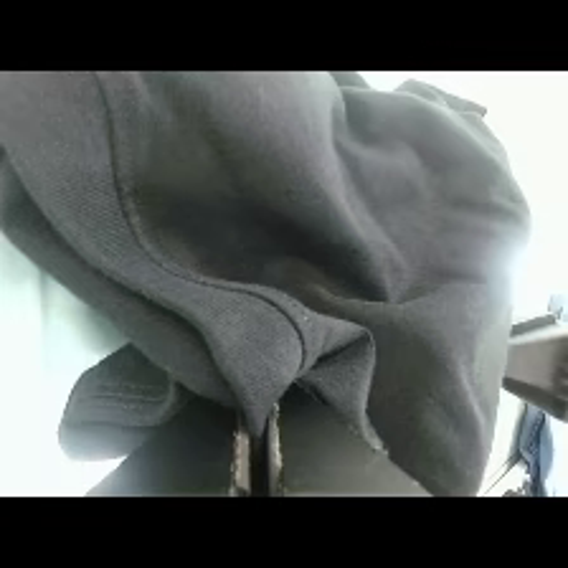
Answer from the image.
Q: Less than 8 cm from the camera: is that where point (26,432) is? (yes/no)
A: no
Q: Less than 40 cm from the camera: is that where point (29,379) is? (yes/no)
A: yes
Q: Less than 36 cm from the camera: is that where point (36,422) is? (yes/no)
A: yes
